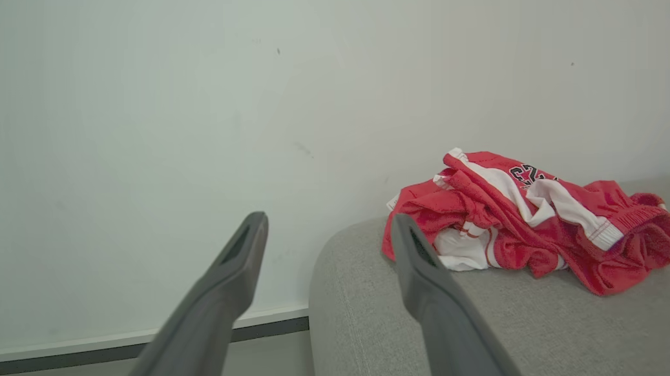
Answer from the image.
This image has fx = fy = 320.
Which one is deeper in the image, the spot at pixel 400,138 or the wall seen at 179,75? The spot at pixel 400,138
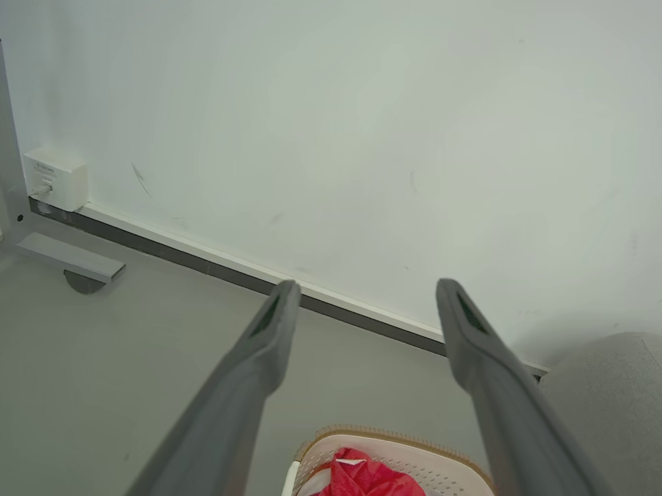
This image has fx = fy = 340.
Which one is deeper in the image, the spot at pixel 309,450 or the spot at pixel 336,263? The spot at pixel 336,263
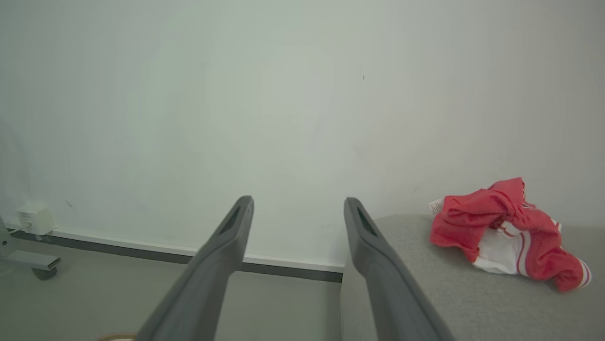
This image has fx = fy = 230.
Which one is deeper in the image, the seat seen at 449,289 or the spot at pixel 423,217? The spot at pixel 423,217
